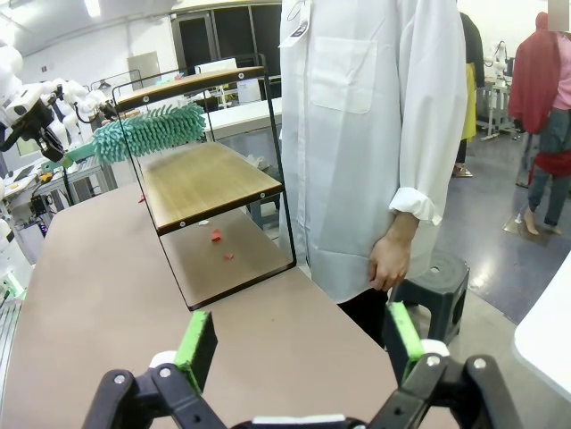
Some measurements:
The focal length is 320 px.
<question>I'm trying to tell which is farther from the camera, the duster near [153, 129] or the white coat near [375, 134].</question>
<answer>the duster</answer>
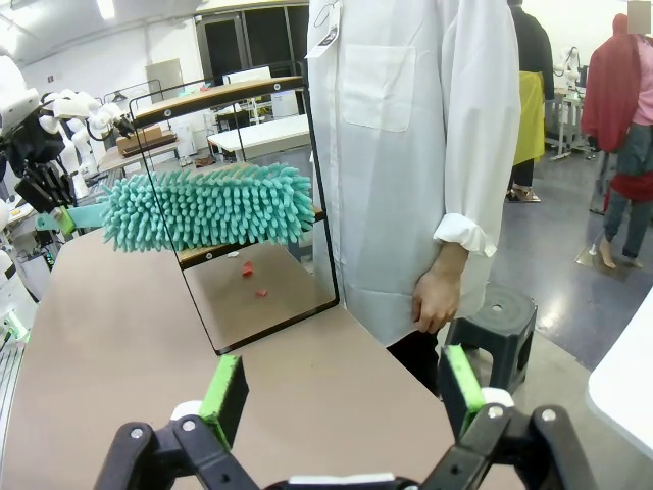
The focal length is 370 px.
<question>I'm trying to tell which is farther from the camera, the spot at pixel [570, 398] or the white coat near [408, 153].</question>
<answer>the spot at pixel [570, 398]</answer>
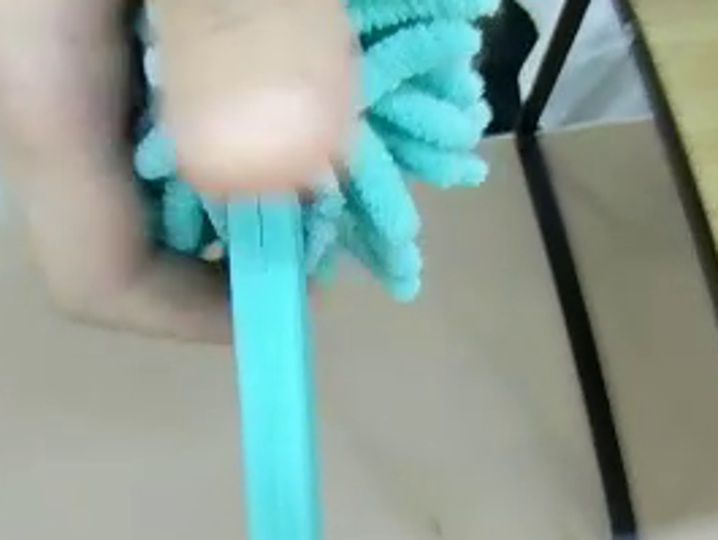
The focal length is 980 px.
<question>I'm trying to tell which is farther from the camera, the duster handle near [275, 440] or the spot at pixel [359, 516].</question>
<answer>the spot at pixel [359, 516]</answer>
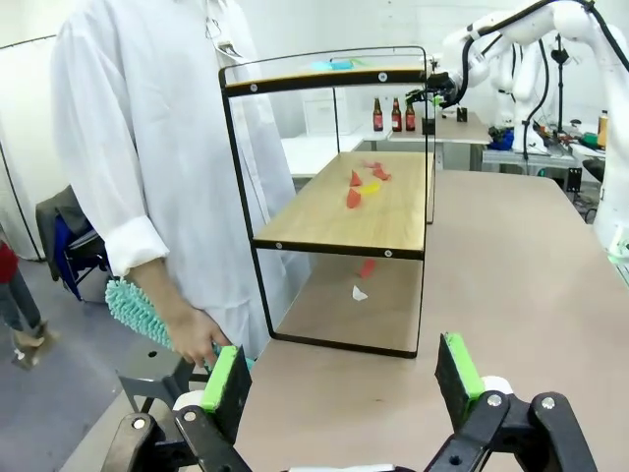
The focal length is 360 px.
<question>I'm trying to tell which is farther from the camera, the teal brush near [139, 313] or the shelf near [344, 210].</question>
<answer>the teal brush</answer>
